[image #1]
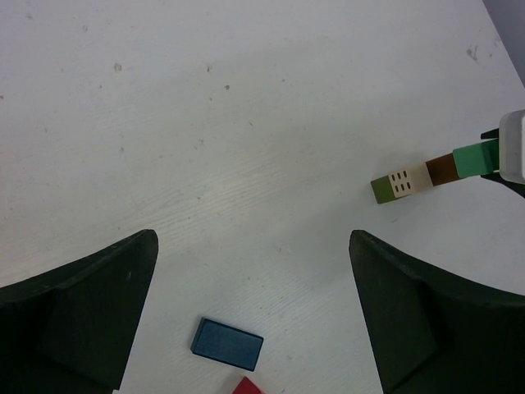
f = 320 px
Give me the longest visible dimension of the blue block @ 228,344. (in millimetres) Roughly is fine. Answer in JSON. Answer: {"estimate_mm": 61}
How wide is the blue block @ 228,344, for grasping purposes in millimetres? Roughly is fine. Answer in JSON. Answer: {"estimate_mm": 31}
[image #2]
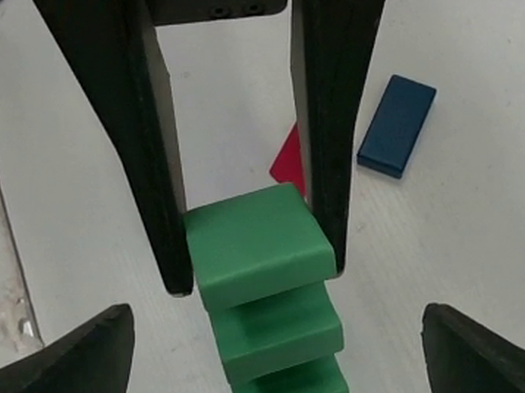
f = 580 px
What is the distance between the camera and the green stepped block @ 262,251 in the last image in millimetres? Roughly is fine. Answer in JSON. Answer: {"estimate_mm": 134}
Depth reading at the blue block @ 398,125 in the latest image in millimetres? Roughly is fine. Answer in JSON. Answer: {"estimate_mm": 349}
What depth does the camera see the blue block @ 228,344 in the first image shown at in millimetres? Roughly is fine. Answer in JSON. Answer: {"estimate_mm": 285}
